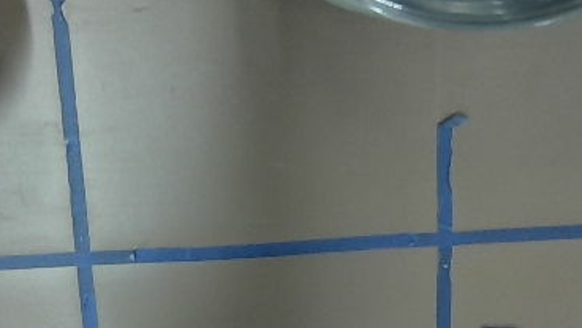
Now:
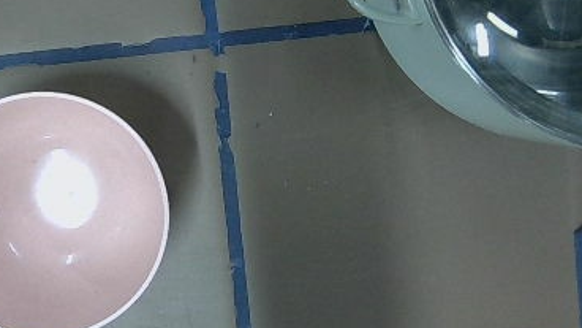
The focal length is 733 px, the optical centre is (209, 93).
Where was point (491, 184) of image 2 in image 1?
[350, 68]
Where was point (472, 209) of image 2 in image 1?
[327, 95]
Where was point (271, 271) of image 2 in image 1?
[108, 150]
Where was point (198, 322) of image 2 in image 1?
[30, 200]
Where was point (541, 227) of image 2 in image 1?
[402, 117]
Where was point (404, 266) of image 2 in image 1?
[251, 152]
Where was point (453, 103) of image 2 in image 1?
out of view
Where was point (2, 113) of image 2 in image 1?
out of view
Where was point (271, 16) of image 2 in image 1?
out of view
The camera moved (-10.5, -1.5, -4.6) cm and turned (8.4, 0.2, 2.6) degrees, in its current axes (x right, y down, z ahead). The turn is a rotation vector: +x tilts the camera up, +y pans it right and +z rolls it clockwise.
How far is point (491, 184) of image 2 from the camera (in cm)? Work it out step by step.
Match in image 1: (350, 68)
Lens distortion: small
Without the rotation = (350, 68) rotated by (-8.4, -0.2, -2.6) degrees = (349, 169)
Parallax in x = 349 − 491 = -142 px
Pixels from centre = 349 − 209 = 140 px
Depth = (focal length × move right − pixels from centre × move ahead) ÷ parallax = (733 × (-10.5) − 140 × (-4.6)) ÷ (-142) = (-7696.5 − (-644)) ÷ (-142) = -7052.5 ÷ (-142) = 49.7 cm
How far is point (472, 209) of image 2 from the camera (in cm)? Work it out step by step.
Match in image 1: (327, 95)
Lens distortion: small
Without the rotation = (327, 95) rotated by (-8.4, -0.2, -2.6) degrees = (328, 198)
Parallax in x = 328 − 472 = -144 px
Pixels from centre = 328 − 209 = 119 px
Depth = (focal length × move right − pixels from centre × move ahead) ÷ parallax = (733 × (-10.5) − 119 × (-4.6)) ÷ (-144) = (-7696.5 − (-547.4)) ÷ (-144) = -7149.1 ÷ (-144) = 49.6 cm
